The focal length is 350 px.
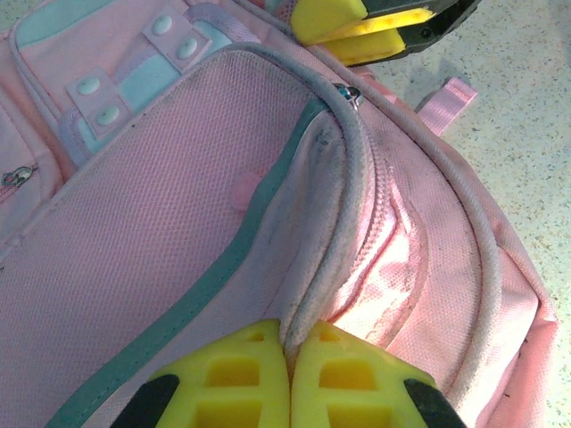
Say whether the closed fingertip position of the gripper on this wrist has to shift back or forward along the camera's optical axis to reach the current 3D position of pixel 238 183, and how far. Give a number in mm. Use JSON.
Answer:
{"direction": "forward", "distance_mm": 43}

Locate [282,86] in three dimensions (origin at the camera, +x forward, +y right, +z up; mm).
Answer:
(131, -1, 48)

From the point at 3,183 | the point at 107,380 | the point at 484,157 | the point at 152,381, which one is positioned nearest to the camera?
the point at 152,381

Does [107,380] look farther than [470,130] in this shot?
No

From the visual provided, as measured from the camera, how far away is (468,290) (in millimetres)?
108

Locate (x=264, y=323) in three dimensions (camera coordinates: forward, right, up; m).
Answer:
(0.083, -0.005, -0.026)

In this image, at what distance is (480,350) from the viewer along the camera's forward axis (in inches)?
4.03

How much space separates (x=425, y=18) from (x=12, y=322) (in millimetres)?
229

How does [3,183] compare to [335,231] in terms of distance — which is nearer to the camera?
[335,231]

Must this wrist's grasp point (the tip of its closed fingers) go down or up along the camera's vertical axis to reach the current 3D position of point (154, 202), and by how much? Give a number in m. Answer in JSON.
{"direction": "up", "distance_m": 0.039}

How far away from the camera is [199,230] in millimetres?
135

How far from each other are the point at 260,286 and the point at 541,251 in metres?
0.243

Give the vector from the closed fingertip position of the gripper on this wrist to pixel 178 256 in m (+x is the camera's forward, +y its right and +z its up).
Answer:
(0.040, -0.042, 0.018)

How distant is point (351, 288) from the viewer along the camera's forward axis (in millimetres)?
85

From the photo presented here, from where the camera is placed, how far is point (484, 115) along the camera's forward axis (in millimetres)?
294

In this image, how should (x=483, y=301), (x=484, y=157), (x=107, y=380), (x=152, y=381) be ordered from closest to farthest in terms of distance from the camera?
(x=152, y=381) → (x=483, y=301) → (x=107, y=380) → (x=484, y=157)

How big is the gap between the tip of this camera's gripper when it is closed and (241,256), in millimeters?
40

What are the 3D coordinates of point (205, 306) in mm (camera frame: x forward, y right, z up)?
(123, -28, -33)

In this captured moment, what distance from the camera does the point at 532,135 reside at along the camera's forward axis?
11.32 inches

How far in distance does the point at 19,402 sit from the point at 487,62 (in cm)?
40.3

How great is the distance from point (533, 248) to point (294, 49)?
224 millimetres

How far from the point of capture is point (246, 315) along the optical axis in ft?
0.366

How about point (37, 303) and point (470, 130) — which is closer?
point (37, 303)

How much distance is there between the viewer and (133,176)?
149 mm

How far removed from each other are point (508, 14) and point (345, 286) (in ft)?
1.266

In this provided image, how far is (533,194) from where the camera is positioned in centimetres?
26.9

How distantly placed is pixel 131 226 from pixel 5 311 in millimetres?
70
